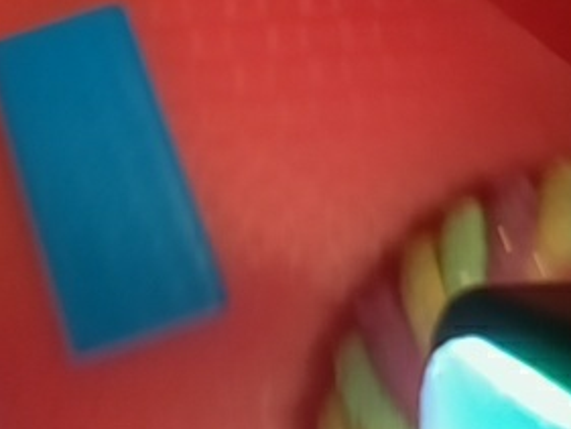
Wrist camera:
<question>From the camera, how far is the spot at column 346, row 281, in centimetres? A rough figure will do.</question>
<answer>It's roughly 14 centimetres from the lens.</answer>
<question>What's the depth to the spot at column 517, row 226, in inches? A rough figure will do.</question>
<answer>Roughly 5 inches from the viewpoint.</answer>
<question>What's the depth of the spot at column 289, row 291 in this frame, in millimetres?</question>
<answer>I'd say 135 millimetres.</answer>
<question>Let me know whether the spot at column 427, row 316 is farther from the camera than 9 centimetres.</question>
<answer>yes</answer>
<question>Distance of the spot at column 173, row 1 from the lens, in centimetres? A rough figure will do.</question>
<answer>Around 14 centimetres.</answer>
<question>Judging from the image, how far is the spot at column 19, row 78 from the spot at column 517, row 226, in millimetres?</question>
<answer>Around 98 millimetres, point to point.</answer>
